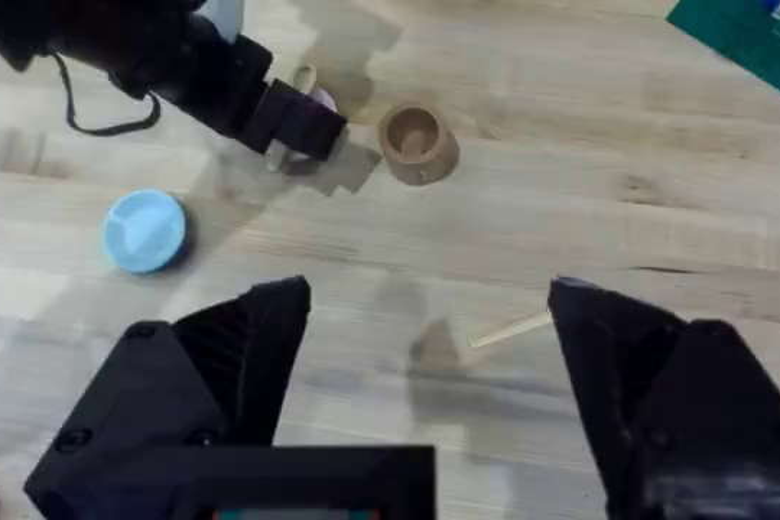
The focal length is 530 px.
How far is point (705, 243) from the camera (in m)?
0.468
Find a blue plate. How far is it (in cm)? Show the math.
Pixel: (146, 218)
Edge pixels: (103, 231), (185, 231)
Span in pixels = 185 - 103 = 82 px
Actual span ≈ 7.9 cm
Depth = focal length * actual span / span in pixels = 530 * 7.9 / 82 = 51.1 cm
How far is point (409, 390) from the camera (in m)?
0.460
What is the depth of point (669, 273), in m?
0.465
